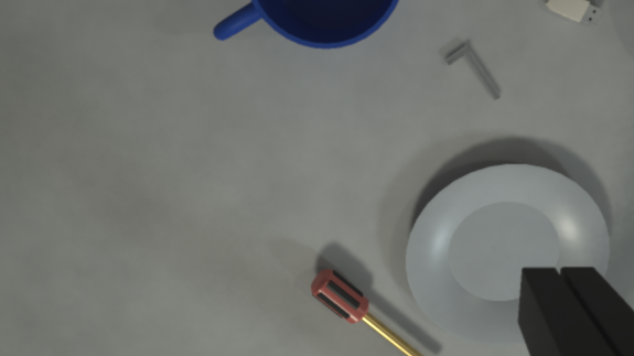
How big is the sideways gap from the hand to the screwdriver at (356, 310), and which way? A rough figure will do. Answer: Left 4 cm.
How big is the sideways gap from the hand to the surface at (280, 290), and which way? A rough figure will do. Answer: Left 11 cm.
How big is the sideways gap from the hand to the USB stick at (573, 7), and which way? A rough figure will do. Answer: Right 10 cm.
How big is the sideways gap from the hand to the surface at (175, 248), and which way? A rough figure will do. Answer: Left 19 cm.
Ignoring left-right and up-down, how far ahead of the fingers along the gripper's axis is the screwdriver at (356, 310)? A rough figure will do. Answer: Around 27 cm.
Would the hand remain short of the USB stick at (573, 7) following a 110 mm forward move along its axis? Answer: Yes.
